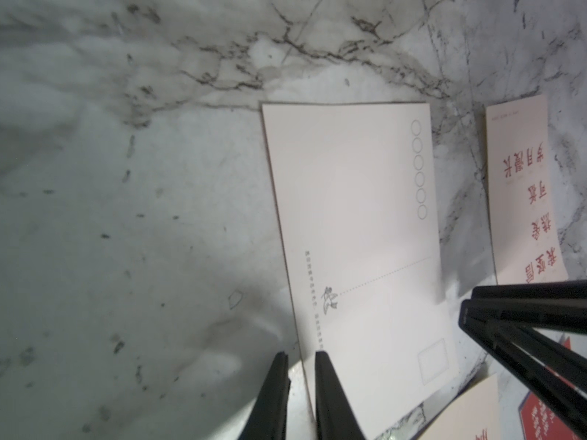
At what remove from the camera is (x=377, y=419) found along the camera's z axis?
11.1 cm

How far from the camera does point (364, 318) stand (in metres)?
0.106

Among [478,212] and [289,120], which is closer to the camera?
[289,120]

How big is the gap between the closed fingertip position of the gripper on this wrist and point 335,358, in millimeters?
17

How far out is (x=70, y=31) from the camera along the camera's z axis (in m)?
0.063

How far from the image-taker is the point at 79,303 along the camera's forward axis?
0.065m

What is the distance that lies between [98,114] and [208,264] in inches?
1.89

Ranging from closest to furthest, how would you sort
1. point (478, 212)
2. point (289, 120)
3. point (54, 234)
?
point (54, 234) → point (289, 120) → point (478, 212)

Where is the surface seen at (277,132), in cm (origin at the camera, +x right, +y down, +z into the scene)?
(-0.5, -2.9, 8.7)

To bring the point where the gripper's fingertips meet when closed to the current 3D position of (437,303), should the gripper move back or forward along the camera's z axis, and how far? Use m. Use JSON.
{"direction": "forward", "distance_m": 0.033}

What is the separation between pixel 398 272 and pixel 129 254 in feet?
0.350

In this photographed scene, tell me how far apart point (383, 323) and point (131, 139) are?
0.380 feet

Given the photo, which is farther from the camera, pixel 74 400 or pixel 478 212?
pixel 478 212

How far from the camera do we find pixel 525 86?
0.157 metres

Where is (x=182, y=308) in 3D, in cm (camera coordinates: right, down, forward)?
(-3.4, 2.5, 7.6)

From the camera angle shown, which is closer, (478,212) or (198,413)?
(198,413)

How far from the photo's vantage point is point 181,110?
74mm

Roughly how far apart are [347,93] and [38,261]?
0.109 m

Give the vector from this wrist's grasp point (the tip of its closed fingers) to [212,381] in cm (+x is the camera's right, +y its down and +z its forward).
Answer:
(-2.8, -0.3, -1.5)

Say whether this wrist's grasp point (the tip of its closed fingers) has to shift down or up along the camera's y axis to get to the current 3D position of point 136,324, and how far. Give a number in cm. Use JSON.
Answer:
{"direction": "up", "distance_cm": 2.4}

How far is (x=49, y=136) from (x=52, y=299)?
0.125 ft

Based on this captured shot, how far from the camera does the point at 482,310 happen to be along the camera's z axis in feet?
0.391

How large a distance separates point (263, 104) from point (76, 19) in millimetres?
50

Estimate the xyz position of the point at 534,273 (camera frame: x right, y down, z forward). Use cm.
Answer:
(17.2, 3.6, 17.2)

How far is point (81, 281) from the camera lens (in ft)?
0.214

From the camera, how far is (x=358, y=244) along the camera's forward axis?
0.104 metres

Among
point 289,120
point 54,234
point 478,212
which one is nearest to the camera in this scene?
point 54,234
